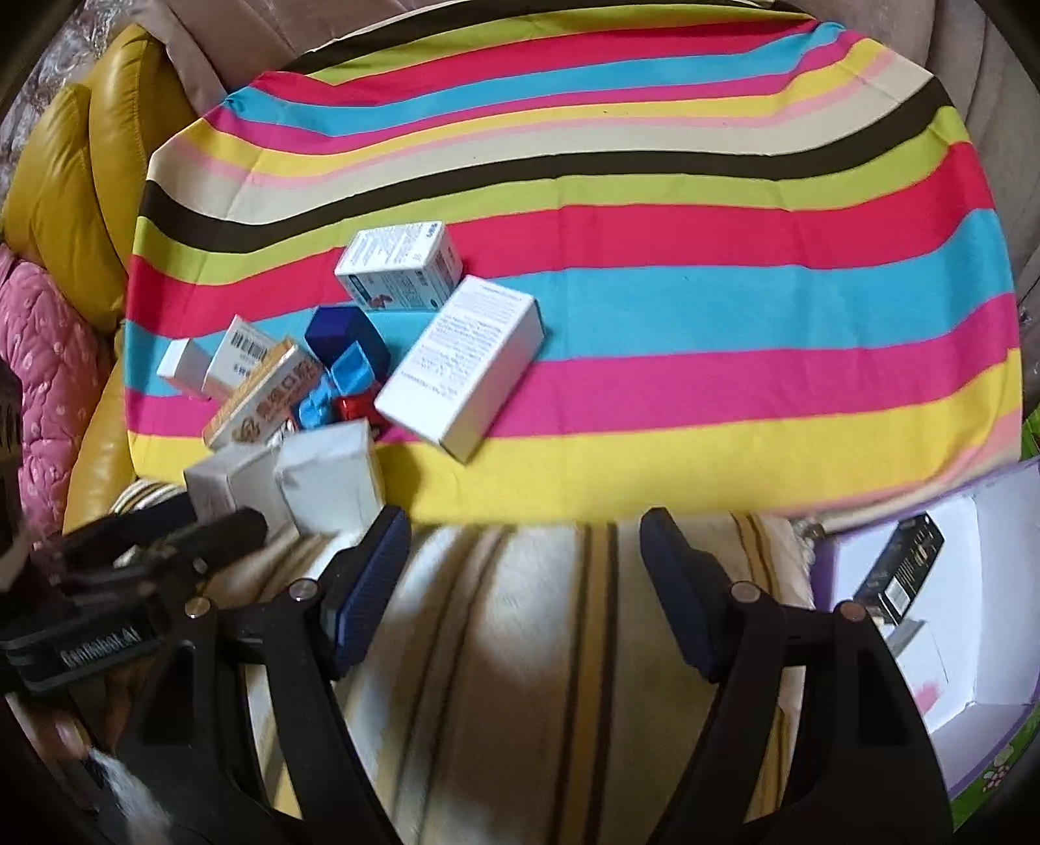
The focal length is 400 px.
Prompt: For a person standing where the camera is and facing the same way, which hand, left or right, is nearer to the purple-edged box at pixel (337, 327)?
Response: left

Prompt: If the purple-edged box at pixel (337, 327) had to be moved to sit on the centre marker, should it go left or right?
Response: right

